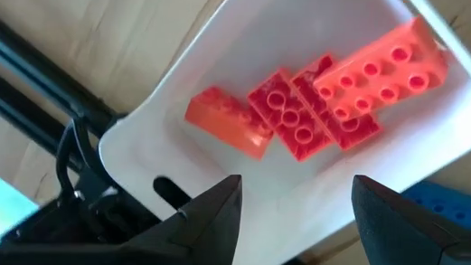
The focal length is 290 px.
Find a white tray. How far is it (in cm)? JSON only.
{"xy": [289, 17], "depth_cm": 20.2}
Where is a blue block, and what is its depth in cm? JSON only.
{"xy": [460, 207], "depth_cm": 21.6}
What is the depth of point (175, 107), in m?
0.238
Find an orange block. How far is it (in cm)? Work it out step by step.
Pixel: (217, 113)
Edges: (192, 98), (269, 142)
Size in pixels = sqrt((269 - 192)^2 + (142 - 98)^2) = 89 px
True size ≈ 6.3 cm
Distance from the camera = focal length * true size / size in pixels = 290 * 6.3 / 89 = 20.5 cm
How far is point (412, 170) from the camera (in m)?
0.155
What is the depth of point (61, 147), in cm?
24.5
